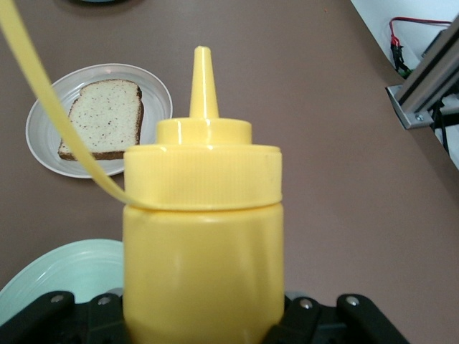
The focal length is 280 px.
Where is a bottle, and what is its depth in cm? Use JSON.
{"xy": [204, 247], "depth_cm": 8.0}
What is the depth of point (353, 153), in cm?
39.6
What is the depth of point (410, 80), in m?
0.40
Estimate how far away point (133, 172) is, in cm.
8.8
